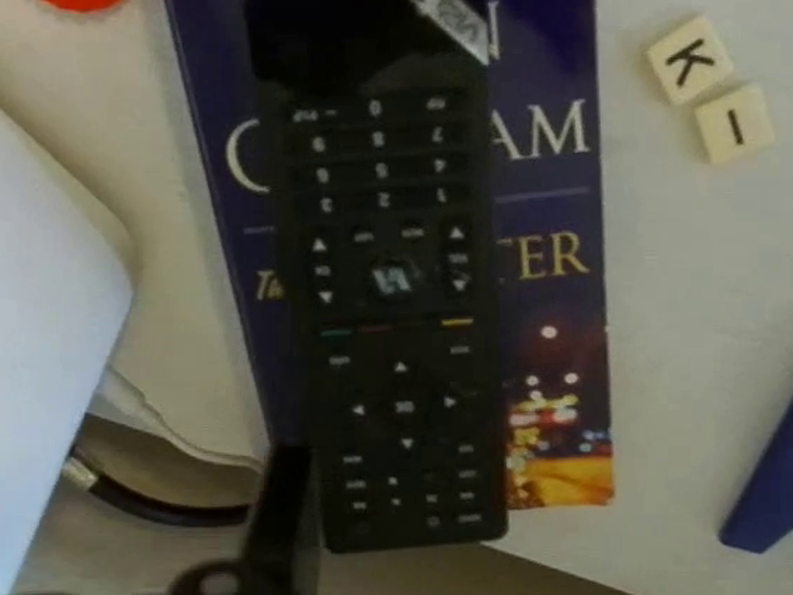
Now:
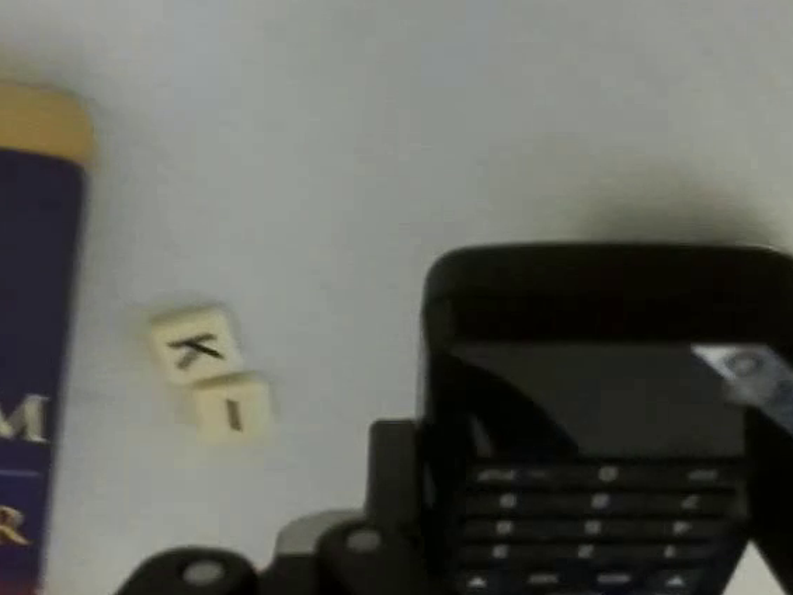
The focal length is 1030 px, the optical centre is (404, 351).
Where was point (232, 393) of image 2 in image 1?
[730, 102]
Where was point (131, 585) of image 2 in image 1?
on the gripper
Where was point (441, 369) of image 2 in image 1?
moved
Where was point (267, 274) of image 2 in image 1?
out of view
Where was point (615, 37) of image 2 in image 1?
out of view
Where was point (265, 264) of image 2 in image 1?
out of view
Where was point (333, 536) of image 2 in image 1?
on the gripper
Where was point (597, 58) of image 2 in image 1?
out of view
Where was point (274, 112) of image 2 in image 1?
out of view
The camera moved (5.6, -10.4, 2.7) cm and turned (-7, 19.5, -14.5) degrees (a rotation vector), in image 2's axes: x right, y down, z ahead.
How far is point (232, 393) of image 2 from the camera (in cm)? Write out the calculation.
Same point in image 1: (730, 102)
Lens distortion: small
Corrected for the turn = (730, 102) rotated by (7, -19.5, 14.5) degrees = (443, 28)
Shift in y = 28 - 393 = -365 px
Pixels from centre = 28 - 351 = -323 px
Depth = (focal length * move down - pixels from centre * move ahead) / shift = (1030 * (-10.4) - (-323) * 2.7) / (-365) = (-10712 - (-872.1)) / (-365) = -9839.9 / (-365) = 27.0 cm
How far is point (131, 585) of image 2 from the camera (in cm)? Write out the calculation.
Same point in image 1: it moves with the camera, so can't triangulate
Estimated depth: about 11.4 cm
